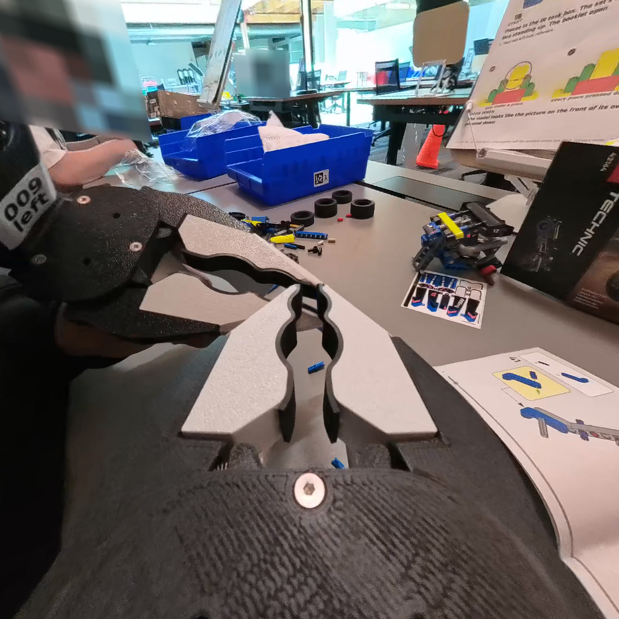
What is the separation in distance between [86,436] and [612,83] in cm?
60.1

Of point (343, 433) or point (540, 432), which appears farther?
point (540, 432)

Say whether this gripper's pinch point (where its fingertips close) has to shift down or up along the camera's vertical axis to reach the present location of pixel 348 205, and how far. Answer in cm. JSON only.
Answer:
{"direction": "up", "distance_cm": 19.5}

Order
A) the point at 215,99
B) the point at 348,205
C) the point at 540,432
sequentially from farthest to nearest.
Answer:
the point at 215,99 > the point at 348,205 > the point at 540,432

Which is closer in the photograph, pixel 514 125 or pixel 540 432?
pixel 540 432

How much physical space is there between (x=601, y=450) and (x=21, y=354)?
38.2cm

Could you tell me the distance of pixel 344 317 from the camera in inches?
4.10

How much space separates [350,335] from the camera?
0.311ft

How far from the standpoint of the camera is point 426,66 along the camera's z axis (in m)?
1.585

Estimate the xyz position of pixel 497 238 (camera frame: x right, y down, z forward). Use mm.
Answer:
(210, -79, 290)

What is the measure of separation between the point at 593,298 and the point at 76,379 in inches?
19.91

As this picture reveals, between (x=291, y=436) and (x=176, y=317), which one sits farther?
(x=291, y=436)

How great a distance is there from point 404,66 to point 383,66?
1382 mm

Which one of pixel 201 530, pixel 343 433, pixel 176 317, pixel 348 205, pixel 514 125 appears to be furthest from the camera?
pixel 348 205

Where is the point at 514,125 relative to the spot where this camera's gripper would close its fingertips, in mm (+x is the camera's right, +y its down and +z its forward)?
(265, -224, 184)

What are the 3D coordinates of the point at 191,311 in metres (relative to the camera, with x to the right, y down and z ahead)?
(-0.062, 0.001, 0.136)

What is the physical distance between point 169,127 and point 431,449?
1768 mm

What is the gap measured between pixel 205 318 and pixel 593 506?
0.227 meters

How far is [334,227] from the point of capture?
1.500ft

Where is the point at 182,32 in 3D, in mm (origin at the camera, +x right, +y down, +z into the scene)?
(-2129, -4650, 4359)

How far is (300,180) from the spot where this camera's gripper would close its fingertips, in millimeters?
475

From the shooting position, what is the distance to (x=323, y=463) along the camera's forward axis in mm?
179

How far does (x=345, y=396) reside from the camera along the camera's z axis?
7.2cm

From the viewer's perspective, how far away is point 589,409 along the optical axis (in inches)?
6.73

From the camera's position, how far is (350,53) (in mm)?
4724

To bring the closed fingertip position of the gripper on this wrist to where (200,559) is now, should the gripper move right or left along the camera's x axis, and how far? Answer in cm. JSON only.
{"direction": "left", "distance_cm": 1.7}

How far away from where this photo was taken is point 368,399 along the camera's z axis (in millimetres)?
72
